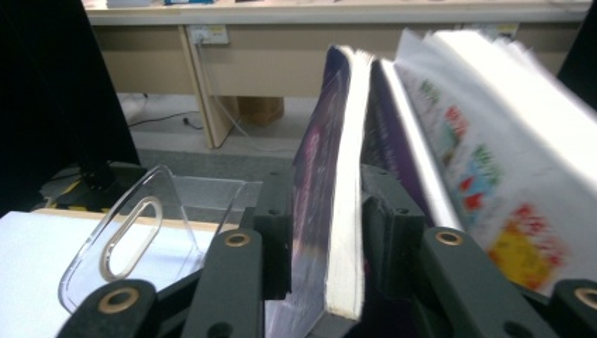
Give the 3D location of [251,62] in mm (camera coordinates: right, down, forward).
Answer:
(-220, -503, 1437)

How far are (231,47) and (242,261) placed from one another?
1492mm

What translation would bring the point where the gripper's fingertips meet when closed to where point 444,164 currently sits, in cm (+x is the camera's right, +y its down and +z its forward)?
(5.1, -0.9, 1.2)

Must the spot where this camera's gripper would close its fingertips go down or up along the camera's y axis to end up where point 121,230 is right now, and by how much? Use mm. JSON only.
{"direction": "down", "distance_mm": 42}

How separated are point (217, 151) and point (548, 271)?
175.1cm

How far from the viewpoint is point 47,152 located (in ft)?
4.409

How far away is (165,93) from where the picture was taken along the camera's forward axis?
5.260 feet

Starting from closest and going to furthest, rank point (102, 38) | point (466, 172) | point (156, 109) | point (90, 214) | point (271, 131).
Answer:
1. point (466, 172)
2. point (90, 214)
3. point (102, 38)
4. point (271, 131)
5. point (156, 109)

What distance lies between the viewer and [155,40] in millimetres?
1425

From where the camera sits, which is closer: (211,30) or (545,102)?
(545,102)

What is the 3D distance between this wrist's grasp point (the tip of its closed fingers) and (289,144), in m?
1.681

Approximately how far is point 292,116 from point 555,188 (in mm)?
2019

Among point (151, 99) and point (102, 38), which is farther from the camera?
point (151, 99)

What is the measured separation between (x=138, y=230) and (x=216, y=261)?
42.0cm

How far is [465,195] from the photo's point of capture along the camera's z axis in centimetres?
10.7

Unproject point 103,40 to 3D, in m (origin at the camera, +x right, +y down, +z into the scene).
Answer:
(-0.937, -0.624, 1.462)

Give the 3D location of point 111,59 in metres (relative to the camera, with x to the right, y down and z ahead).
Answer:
(-0.932, -0.550, 1.521)

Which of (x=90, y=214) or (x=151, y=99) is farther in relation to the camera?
(x=151, y=99)

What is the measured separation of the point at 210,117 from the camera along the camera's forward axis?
1667 mm

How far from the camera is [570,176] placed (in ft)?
0.248

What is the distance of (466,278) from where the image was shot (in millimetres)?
56

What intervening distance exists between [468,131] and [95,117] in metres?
1.494

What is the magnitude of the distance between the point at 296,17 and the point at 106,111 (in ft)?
2.898

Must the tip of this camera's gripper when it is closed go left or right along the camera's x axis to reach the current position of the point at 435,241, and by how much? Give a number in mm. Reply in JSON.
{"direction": "right", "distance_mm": 21}

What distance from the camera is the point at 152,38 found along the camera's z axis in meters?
1.423

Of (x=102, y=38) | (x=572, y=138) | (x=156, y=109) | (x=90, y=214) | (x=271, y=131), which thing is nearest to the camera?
(x=572, y=138)

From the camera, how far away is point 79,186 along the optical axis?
1451 millimetres
